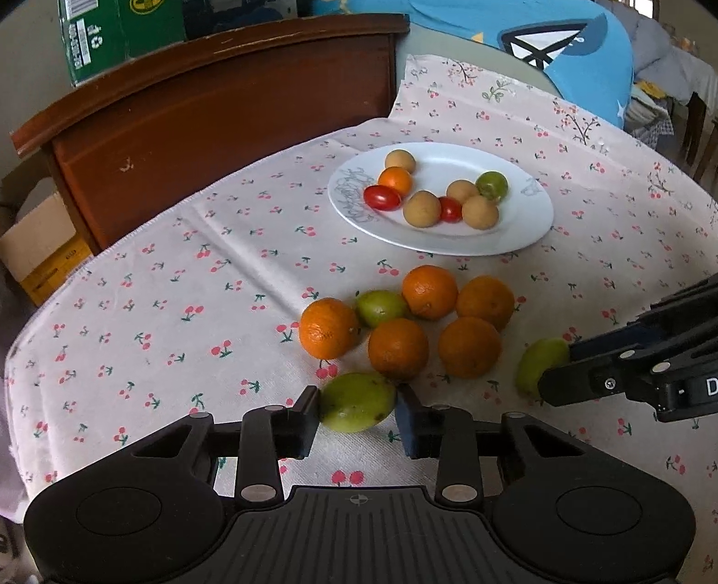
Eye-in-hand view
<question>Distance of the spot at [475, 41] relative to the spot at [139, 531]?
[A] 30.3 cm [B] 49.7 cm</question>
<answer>B</answer>
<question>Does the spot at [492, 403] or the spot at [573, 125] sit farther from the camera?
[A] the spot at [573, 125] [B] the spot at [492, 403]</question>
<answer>A</answer>
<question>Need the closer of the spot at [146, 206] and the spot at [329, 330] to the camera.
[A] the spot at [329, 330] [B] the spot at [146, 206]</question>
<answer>A</answer>
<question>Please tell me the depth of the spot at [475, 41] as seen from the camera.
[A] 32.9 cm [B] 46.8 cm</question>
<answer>A</answer>
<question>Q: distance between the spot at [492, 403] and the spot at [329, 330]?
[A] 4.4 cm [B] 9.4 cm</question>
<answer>B</answer>
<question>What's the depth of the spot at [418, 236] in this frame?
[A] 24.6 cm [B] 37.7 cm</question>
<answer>A</answer>
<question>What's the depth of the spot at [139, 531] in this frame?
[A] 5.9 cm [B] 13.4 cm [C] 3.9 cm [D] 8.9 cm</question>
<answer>C</answer>
